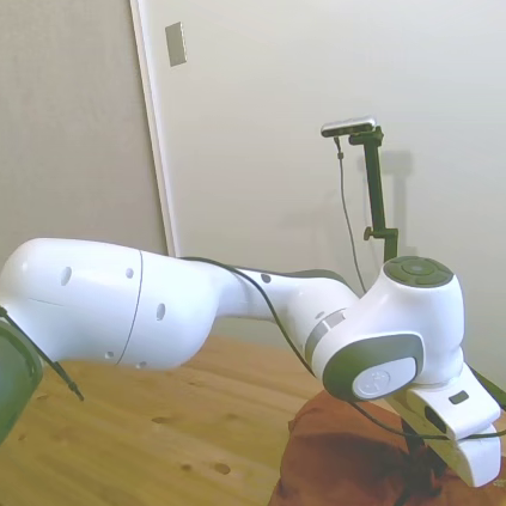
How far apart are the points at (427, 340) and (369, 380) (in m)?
0.08
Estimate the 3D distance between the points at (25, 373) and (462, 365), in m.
0.46
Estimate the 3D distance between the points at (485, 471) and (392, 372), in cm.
16.5
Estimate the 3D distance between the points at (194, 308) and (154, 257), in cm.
5.7
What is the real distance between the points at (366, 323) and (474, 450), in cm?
18.5
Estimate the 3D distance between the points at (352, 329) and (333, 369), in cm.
4.5
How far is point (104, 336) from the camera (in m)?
0.39
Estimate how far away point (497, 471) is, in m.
0.52
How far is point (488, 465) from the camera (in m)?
0.52
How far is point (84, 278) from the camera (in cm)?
38.7
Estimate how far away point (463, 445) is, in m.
0.51
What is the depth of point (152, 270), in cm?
40.7
